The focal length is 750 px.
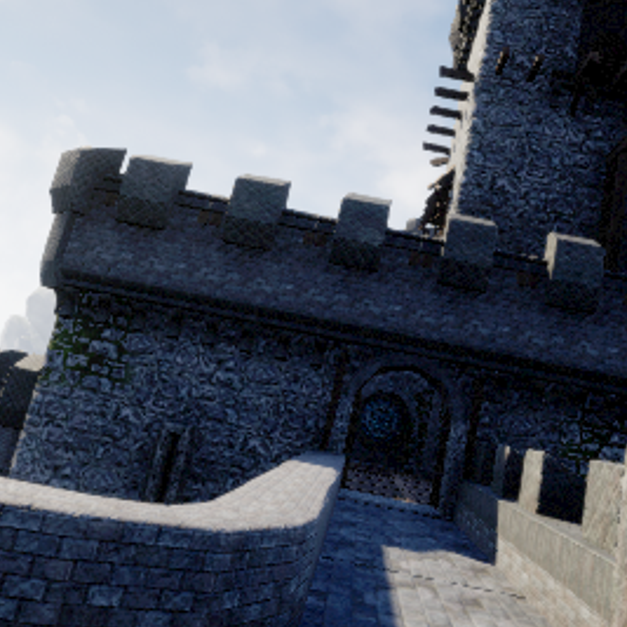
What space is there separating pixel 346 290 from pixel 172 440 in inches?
236

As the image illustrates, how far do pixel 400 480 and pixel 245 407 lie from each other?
12.2 metres

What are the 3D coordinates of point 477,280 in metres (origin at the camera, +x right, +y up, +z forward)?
(4.52, 0.96, 20.12)

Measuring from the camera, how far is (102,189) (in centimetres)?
2145

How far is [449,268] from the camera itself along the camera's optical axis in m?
20.1

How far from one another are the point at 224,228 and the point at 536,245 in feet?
37.1

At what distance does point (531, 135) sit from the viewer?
85.7 ft

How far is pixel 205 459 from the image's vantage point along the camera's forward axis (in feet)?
68.3

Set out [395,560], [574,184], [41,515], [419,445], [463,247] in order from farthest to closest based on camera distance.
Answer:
[419,445]
[574,184]
[463,247]
[395,560]
[41,515]

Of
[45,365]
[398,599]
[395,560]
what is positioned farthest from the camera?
[45,365]

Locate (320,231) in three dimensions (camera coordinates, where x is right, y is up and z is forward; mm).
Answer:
(270, 2370, 20869)

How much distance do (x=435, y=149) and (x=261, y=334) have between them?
715 inches

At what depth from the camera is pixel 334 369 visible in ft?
68.6

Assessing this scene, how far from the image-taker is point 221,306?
20.9 meters

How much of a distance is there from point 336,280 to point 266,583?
14.8 meters

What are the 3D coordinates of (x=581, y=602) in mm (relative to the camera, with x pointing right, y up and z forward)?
(3038, -3179, 8663)

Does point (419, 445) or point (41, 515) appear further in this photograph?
point (419, 445)

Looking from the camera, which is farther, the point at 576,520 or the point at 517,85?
the point at 517,85

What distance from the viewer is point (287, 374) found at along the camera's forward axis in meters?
21.0

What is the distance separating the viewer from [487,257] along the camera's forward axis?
20020mm

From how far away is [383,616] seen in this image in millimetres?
8587

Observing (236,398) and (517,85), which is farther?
(517,85)

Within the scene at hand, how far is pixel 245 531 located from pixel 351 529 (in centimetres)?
915
